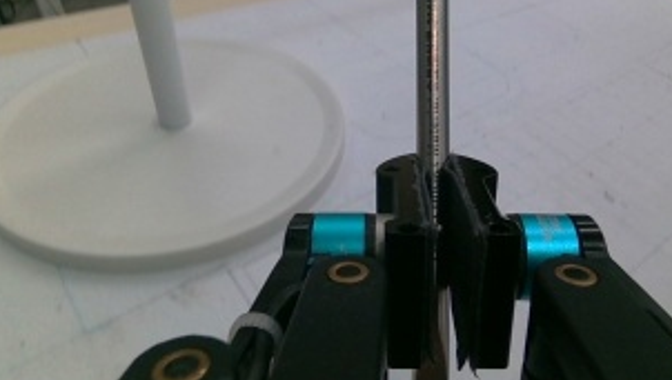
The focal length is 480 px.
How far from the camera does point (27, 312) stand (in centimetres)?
22.9

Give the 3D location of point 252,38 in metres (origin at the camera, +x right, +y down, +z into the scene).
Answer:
(-0.068, -0.126, 0.407)

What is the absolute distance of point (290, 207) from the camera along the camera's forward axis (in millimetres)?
263

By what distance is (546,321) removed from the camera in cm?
6.7

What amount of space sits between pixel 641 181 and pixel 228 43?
31.3 centimetres

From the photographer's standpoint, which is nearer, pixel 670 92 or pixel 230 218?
pixel 230 218

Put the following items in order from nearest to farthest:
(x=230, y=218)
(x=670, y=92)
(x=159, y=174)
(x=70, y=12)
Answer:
(x=230, y=218) → (x=159, y=174) → (x=670, y=92) → (x=70, y=12)

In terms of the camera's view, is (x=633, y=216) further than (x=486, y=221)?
Yes

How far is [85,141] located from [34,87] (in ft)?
0.239

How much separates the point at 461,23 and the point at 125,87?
296 mm

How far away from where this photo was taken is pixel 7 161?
28.3cm

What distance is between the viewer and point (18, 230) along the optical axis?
248 mm

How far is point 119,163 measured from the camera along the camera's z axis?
11.11 inches

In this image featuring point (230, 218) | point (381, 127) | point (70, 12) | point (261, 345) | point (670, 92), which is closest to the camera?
point (261, 345)

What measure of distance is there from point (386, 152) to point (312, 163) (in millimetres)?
52

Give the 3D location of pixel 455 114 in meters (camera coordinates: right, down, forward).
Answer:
(0.087, -0.055, 0.342)

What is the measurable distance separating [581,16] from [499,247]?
0.496 metres

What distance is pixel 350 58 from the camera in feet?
1.281

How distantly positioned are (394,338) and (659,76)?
431 mm

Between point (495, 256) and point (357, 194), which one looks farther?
point (357, 194)

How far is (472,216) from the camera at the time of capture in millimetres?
82

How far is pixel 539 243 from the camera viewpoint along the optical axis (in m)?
0.077

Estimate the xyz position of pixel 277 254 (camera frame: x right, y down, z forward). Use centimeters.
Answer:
(-2.9, 3.3, 25.3)
